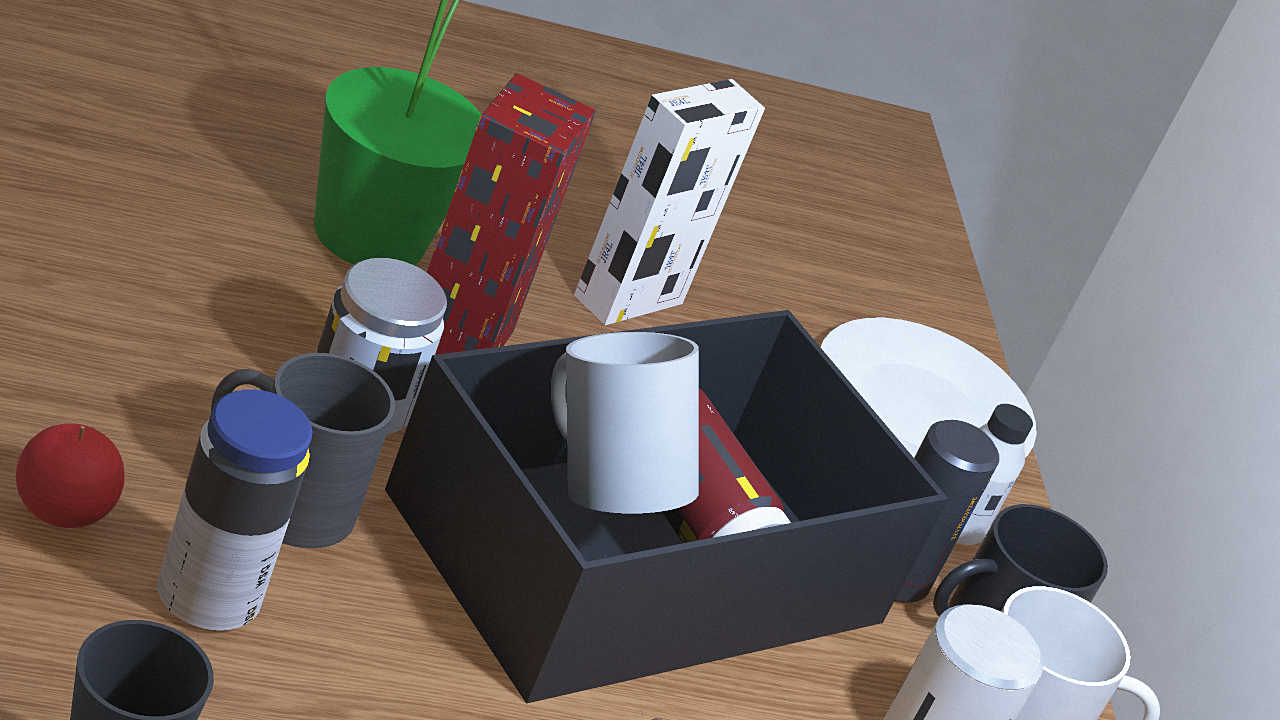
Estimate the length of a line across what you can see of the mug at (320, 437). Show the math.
Actual size ≈ 10.6 cm
Opposite edges: (282, 365), (359, 508)
Size in the image = √((359 - 282)² + (508 - 365)²) = 162 px
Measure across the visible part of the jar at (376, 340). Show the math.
Actual size ≈ 7.5 cm
Opposite edges: (326, 321), (429, 361)
Size in the image = √((429 - 326)² + (361 - 321)²) = 110 px
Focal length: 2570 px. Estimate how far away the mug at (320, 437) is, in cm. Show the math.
Distance = focal length · actual size / size in the image = 2570 · 10.6 / 162 = 168.2 cm
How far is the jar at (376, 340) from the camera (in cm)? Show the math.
Distance = focal length · actual size / size in the image = 2570 · 7.5 / 110 = 175.2 cm
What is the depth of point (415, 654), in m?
1.626
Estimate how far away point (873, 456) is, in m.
1.780
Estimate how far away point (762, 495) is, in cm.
169.9
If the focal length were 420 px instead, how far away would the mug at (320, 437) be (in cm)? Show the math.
Distance = focal length · actual size / size in the image = 420 · 10.6 / 162 = 27.5 cm
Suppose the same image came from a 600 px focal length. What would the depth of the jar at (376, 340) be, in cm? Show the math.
Distance = focal length · actual size / size in the image = 600 · 7.5 / 110 = 40.9 cm
